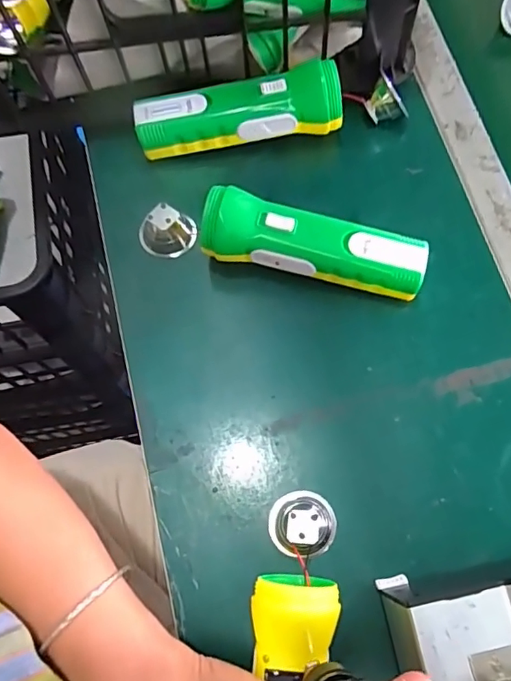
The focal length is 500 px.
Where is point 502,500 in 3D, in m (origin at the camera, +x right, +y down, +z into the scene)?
(0.171, 0.111, 0.318)

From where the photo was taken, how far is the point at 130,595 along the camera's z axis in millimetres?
274

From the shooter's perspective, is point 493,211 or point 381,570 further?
point 493,211

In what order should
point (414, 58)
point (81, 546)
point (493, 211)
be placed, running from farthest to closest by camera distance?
point (414, 58) → point (493, 211) → point (81, 546)

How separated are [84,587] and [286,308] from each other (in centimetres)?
23.0

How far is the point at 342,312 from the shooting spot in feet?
1.256

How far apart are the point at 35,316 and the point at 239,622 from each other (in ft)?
1.283

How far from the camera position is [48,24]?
0.413m

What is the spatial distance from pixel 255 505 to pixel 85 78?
0.361 metres

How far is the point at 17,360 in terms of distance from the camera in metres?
0.637

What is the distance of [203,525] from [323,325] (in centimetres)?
16.8

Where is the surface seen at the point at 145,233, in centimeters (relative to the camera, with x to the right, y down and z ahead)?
(-8.4, -8.1, 42.5)

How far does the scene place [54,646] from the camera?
0.815 ft

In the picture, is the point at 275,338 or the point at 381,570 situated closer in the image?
the point at 381,570

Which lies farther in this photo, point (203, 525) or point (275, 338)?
point (275, 338)

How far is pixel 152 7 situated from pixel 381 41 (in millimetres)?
185

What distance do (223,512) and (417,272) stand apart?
0.217 meters

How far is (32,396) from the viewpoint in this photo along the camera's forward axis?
793mm

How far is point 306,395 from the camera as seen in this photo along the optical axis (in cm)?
36.8

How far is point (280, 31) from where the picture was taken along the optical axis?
0.428 m

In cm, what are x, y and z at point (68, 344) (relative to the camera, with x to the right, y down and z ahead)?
(-21.6, 1.2, 62.3)

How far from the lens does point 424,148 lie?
44.4 centimetres

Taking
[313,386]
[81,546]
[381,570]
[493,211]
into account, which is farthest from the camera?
[493,211]
